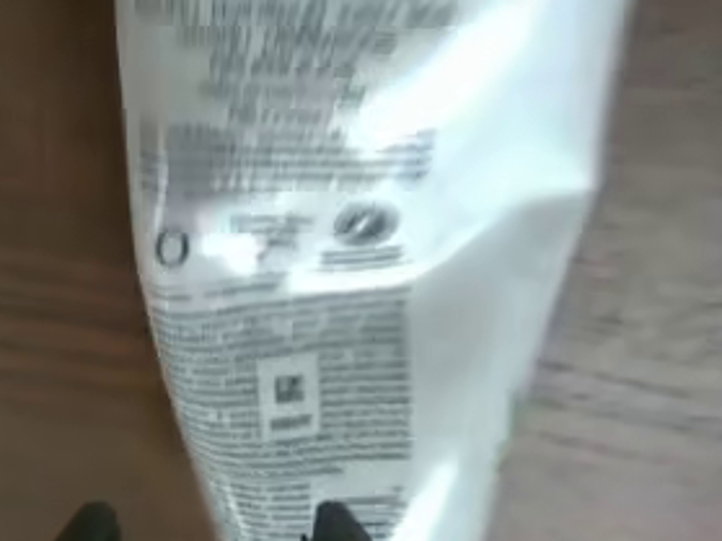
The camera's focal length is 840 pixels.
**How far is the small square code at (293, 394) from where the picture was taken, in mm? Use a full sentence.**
In camera coordinates, the small square code at (293, 394) has a depth of 128 mm.

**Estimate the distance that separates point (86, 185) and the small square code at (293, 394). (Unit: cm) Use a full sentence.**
Point (86, 185) and the small square code at (293, 394) are 5.6 cm apart.

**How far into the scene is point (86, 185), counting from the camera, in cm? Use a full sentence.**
Point (86, 185) appears at a camera distance of 14.8 cm.

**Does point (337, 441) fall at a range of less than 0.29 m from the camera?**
yes

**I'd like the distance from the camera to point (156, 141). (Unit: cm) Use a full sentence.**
Point (156, 141) is at a depth of 10.8 cm.

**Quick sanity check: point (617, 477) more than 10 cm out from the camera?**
yes

